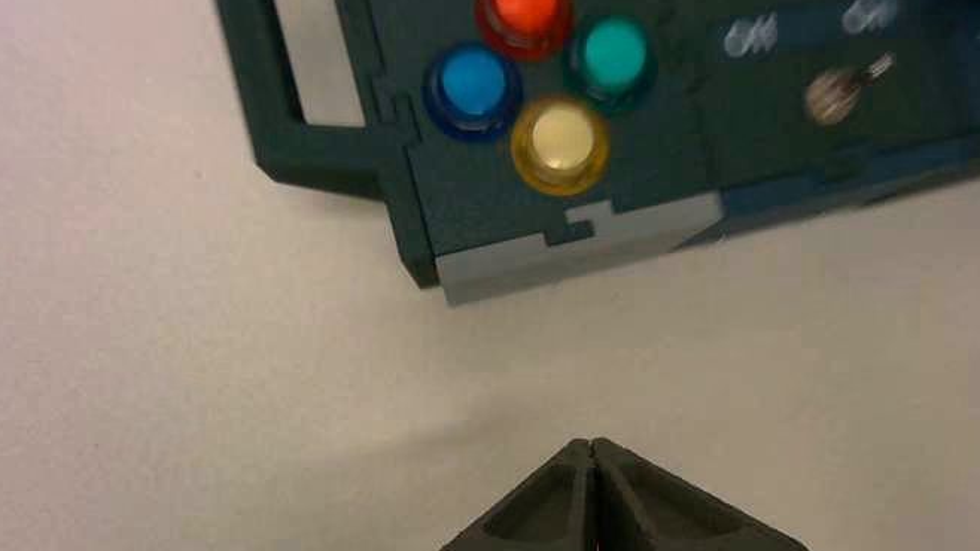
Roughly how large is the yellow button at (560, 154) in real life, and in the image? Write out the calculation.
Physical span ≈ 3.1 cm
Edge pixels: (560, 97), (560, 194)
Span in the image = 194 - 97 = 97 px
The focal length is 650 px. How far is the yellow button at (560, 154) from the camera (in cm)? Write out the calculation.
Depth = focal length · physical span / span in the image = 650 · 3.1 / 97 = 20.8 cm
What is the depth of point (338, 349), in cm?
29.2
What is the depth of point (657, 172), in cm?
21.7
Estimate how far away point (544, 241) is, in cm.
21.4
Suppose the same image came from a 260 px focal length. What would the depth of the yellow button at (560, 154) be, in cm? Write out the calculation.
Depth = focal length · physical span / span in the image = 260 · 3.1 / 97 = 8.3 cm
